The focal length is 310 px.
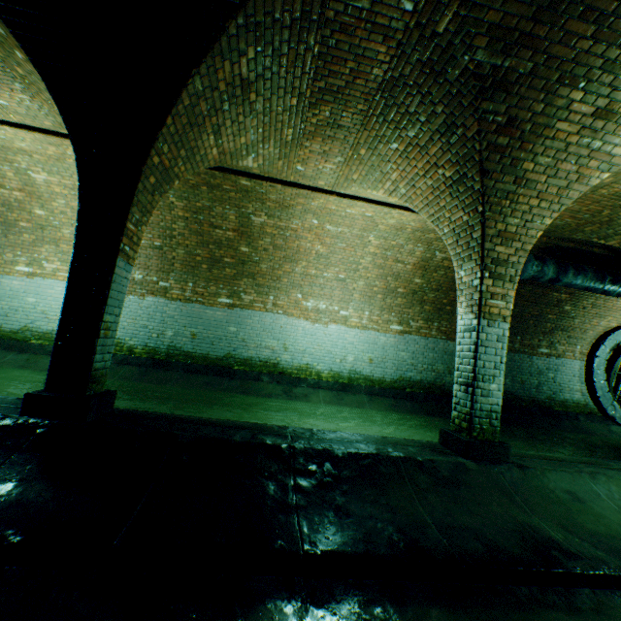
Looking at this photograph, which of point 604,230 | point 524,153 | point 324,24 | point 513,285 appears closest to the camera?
point 324,24

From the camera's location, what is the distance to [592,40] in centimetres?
290

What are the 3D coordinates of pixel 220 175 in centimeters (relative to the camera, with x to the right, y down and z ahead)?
(-181, -273, 627)

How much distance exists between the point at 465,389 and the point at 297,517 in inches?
111

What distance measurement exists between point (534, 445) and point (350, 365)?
4771mm

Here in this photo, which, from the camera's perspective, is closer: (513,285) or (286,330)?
(513,285)

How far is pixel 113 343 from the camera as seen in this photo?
380 cm

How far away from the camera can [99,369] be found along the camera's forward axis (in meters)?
3.57

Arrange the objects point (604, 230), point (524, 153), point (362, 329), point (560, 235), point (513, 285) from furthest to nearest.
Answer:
1. point (362, 329)
2. point (560, 235)
3. point (604, 230)
4. point (513, 285)
5. point (524, 153)

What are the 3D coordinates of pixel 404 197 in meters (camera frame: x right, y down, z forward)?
(1.61, -1.94, 5.32)

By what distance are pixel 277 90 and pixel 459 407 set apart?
484 cm

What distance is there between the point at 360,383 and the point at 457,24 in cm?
771

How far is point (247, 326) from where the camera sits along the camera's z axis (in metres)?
8.59

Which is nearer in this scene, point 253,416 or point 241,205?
point 253,416

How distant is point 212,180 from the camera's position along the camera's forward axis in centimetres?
655

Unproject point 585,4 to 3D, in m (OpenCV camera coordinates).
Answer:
(2.37, -2.64, 2.68)

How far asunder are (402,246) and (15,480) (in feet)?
26.8

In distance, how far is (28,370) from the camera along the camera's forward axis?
6957mm

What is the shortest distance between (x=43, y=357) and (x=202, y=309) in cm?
383

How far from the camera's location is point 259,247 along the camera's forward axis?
8.34 m

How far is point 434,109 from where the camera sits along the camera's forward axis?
3746 millimetres

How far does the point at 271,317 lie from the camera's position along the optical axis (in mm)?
8703

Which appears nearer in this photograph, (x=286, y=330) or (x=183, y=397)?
(x=183, y=397)
